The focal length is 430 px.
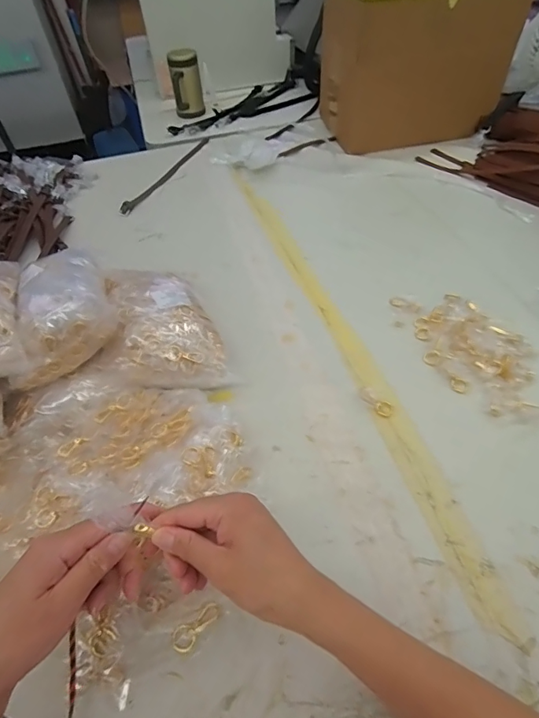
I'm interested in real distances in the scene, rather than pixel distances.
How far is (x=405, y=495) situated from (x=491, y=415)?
0.537 feet

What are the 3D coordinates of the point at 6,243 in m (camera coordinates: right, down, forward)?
(-0.514, -0.225, 0.835)

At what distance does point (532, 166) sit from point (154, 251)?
789 mm

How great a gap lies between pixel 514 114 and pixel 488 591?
3.712ft

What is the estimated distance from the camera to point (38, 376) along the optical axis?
53.6 cm

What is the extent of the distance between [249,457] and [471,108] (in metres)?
1.024

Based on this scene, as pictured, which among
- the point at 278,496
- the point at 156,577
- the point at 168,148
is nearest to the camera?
the point at 156,577

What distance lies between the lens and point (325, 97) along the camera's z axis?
3.782ft

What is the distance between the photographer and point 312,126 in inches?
46.41

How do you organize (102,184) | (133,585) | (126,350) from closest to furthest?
1. (133,585)
2. (126,350)
3. (102,184)

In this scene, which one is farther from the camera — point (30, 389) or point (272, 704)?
point (30, 389)

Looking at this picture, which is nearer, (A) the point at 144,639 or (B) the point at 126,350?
(A) the point at 144,639

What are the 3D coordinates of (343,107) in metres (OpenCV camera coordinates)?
(0.182, -0.620, 1.054)

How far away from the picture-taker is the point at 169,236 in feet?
2.869

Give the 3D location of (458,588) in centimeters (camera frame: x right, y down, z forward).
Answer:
(18.4, 22.3, 41.5)

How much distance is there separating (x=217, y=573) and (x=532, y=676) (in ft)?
0.952

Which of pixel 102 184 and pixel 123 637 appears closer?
pixel 123 637

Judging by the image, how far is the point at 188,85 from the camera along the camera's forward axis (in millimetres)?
1234

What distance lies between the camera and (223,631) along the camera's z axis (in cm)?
40.8

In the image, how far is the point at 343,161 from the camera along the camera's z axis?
1042 mm

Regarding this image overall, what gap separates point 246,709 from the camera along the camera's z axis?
364 mm

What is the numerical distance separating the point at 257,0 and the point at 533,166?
1013 millimetres

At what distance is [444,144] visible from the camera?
1072 millimetres
